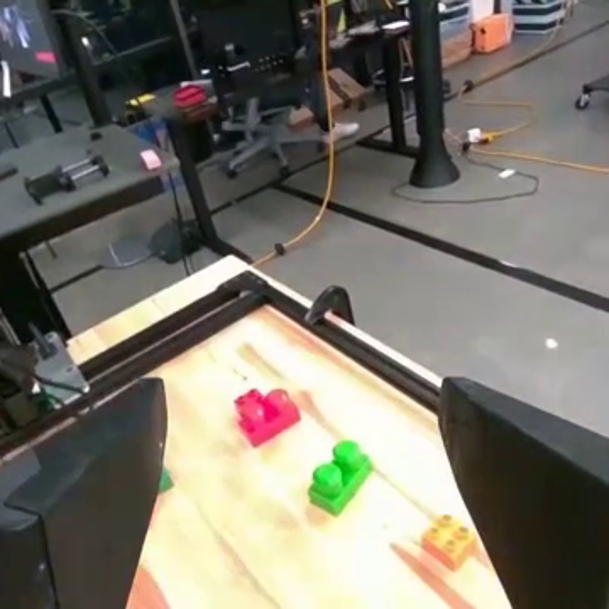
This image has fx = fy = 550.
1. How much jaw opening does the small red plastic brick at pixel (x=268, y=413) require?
0.061 m
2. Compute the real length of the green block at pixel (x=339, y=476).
0.065 m
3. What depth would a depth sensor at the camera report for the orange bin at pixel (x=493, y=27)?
4.500 m
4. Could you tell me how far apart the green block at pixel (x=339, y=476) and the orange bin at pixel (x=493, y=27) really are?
5.048 m
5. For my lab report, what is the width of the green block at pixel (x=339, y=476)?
0.042 m
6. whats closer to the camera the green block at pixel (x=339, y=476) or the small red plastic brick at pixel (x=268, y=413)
the green block
